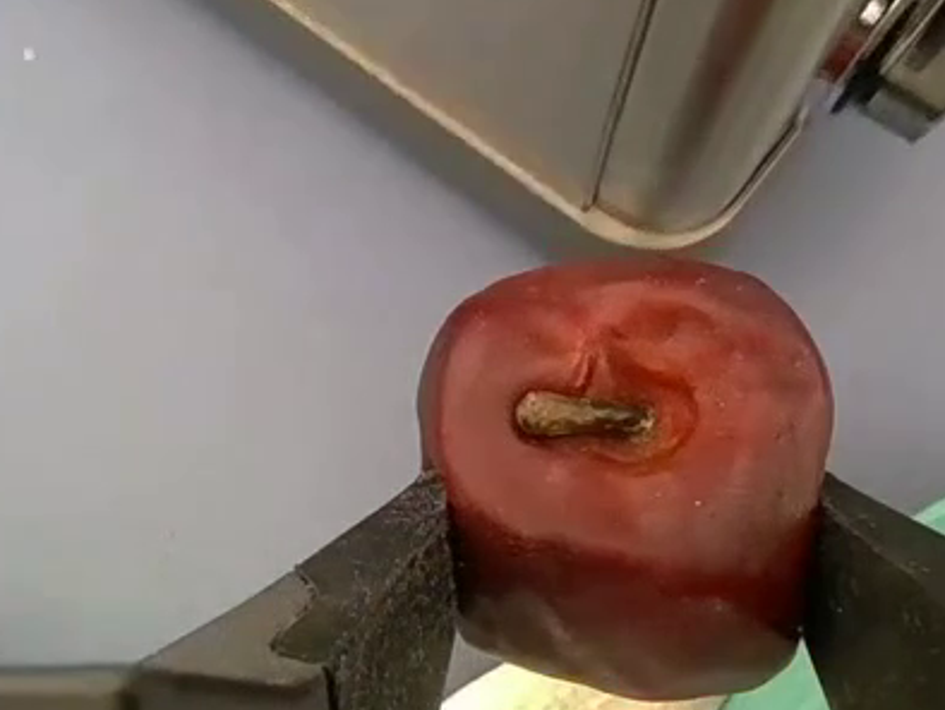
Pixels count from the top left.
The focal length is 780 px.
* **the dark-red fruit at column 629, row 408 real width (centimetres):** 4.7
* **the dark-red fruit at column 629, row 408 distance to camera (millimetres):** 102
